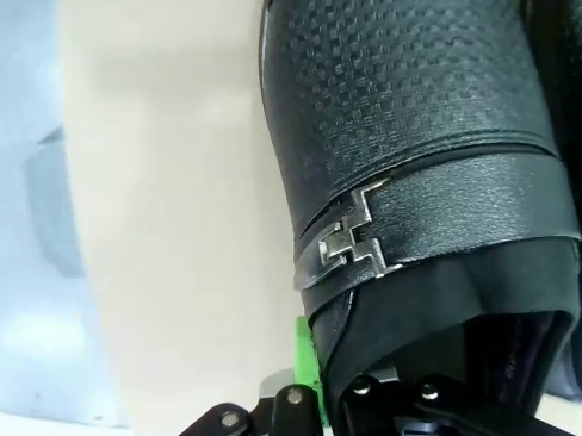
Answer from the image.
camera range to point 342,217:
0.11 metres
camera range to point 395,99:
0.11 metres
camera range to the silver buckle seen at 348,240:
0.11 metres
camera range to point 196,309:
0.22 metres
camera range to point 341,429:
0.10 metres
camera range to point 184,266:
0.21 metres
